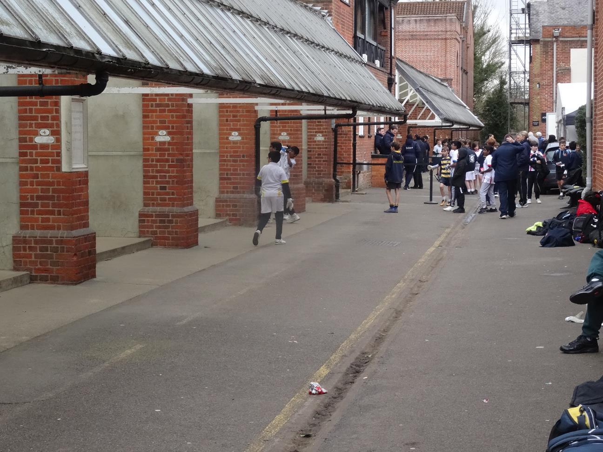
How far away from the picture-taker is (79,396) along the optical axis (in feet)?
20.1

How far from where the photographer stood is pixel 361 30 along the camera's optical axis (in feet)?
97.6

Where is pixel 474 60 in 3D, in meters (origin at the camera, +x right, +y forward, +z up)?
(14.70, 71.12, 14.07)

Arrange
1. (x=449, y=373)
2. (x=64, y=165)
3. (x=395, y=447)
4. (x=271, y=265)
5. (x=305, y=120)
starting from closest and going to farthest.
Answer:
(x=395, y=447)
(x=449, y=373)
(x=64, y=165)
(x=271, y=265)
(x=305, y=120)

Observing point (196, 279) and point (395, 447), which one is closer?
point (395, 447)

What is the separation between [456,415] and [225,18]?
802 cm

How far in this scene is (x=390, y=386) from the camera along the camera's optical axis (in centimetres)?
650

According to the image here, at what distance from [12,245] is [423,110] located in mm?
26661

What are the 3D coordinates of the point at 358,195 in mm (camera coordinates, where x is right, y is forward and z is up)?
(1844, 26922, 978)

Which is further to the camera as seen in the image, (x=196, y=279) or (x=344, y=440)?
(x=196, y=279)

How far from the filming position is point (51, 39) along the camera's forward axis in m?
6.54

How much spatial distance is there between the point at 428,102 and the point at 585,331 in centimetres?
2647

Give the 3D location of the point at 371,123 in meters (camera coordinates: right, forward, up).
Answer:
(1.46, 17.33, 2.12)

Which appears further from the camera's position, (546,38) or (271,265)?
(546,38)

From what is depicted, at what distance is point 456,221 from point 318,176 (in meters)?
5.78

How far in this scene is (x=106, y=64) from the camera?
283 inches

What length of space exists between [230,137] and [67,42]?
10861 millimetres

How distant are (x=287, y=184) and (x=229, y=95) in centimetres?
239

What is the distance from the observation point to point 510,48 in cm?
6328

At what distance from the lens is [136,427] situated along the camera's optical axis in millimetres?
5465

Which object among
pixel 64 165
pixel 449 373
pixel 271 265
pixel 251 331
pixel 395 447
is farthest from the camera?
pixel 271 265

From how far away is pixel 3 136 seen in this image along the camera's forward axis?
10688 millimetres

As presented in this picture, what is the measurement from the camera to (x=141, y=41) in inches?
329
